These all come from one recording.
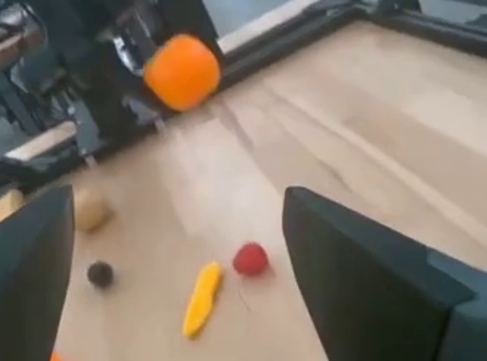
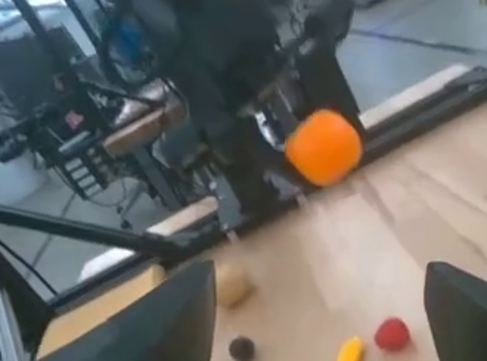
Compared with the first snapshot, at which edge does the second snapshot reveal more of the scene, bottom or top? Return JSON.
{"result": "top"}
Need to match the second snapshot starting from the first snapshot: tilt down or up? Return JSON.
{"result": "up"}
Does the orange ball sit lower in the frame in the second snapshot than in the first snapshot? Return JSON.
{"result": "yes"}
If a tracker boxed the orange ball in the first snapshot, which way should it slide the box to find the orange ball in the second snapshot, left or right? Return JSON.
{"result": "right"}
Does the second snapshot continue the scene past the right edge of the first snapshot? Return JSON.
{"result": "no"}
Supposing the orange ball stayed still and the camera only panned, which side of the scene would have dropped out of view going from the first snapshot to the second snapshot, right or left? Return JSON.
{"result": "right"}
